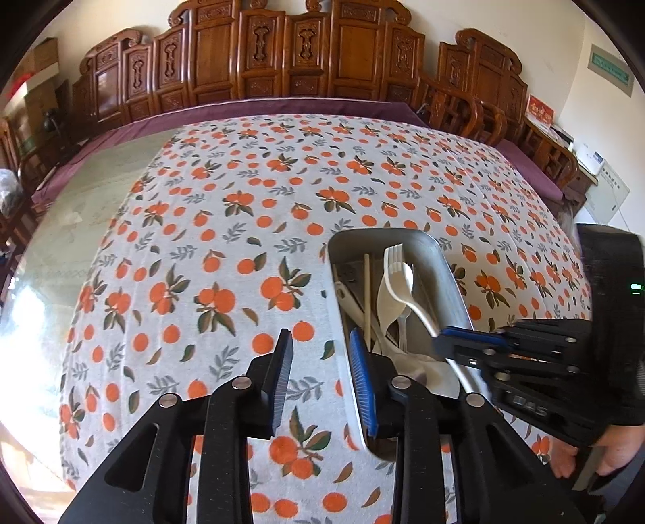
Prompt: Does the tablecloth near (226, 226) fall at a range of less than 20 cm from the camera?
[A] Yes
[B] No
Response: B

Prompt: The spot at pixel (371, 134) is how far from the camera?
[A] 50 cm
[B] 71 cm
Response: A

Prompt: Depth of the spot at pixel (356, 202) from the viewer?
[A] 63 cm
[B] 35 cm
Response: B

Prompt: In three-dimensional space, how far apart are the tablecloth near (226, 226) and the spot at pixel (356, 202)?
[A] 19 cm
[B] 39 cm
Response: A

